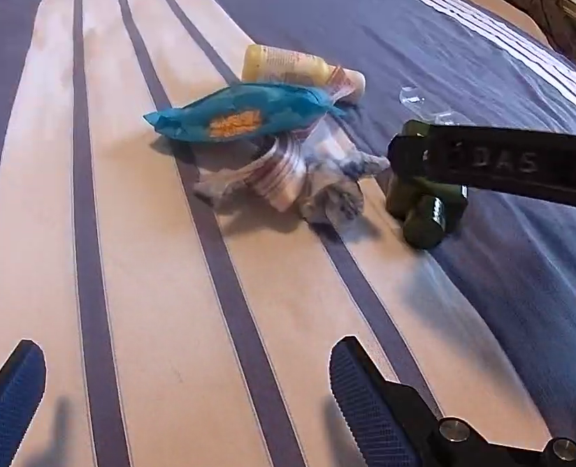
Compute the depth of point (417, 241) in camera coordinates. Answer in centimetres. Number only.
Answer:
19.8
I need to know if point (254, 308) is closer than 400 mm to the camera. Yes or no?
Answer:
Yes.
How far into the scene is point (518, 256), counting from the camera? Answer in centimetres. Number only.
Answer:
20.8
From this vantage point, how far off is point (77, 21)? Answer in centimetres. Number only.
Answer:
35.9
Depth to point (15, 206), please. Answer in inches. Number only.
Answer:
6.8
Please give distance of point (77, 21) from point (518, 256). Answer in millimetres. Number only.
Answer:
428
